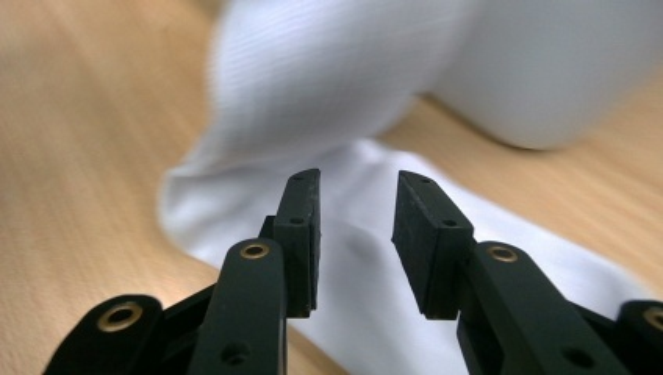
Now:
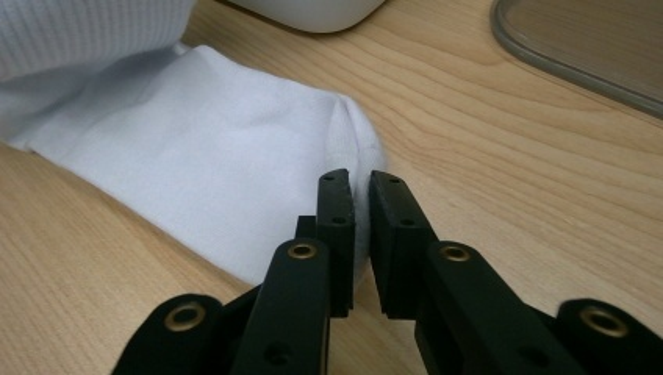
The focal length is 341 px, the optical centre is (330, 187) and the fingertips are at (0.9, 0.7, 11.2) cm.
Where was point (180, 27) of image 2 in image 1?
[382, 120]
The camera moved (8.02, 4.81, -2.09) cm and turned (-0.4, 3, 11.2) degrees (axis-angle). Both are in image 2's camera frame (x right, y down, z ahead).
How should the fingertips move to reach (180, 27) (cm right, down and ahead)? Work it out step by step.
Same point in image 1: (382, 120)
Lens distortion: small
Corrected for the turn = (382, 120) rotated by (0.4, -3, -11.2) degrees = (350, 111)
Disparity in x = 350 - 180 = 170 px
Pixels from centre = 350 - 330 = 20 px
Depth = (focal length · move right - pixels from centre · move ahead) / disparity = (341 · 8.02 - 20 · (-2.09)) / 170 = (2734.82 - (-41.8)) / 170 = 2776.62 / 170 = 16.3 cm
Right of the camera = (x - centre x) · depth / focal length = (180 - 330) · 16.3 / 341 = -7.2 cm
Down from the camera = (y - centre y) · depth / focal length = (27 - 187) · 16.3 / 341 = -7.6 cm
From the fingertips = (right, down, depth) - fingertips = (-7.2, -7.6, 16.3) - (0.9, 0.7, 11.2) = (-8.1, -8.3, 5.1) cm
Between the fingers? no
